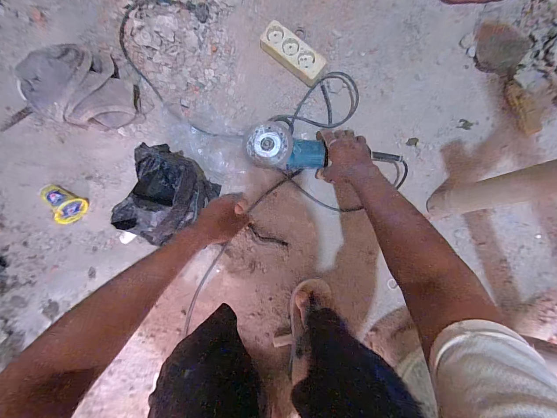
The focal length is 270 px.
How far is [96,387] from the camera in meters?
0.674

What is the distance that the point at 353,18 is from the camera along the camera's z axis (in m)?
0.629

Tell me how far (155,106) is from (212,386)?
62.8 cm

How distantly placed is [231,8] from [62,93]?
422 mm

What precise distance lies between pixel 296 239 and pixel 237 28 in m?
0.523

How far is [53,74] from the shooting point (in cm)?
55.1

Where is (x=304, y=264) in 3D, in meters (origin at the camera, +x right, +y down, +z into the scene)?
(0.062, 0.135, 0.653)

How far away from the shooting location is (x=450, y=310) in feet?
0.986

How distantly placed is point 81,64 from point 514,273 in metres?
1.078

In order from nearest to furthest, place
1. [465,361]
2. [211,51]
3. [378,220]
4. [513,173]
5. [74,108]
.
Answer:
[465,361]
[378,220]
[513,173]
[74,108]
[211,51]

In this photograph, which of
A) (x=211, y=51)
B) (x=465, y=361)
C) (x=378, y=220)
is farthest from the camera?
(x=211, y=51)

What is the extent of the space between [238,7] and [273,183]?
426mm

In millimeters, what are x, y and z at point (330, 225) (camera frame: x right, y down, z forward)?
(125, 39, 642)

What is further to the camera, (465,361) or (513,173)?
(513,173)

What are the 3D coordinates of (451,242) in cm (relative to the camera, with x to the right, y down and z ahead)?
(41.2, 7.9, 64.3)

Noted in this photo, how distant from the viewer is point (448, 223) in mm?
639

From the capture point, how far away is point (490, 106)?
0.620 metres

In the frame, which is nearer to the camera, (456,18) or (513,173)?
(513,173)

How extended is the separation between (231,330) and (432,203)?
518mm

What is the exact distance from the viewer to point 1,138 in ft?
2.289

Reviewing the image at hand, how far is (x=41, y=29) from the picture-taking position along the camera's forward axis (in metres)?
0.682

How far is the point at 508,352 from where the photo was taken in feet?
0.677
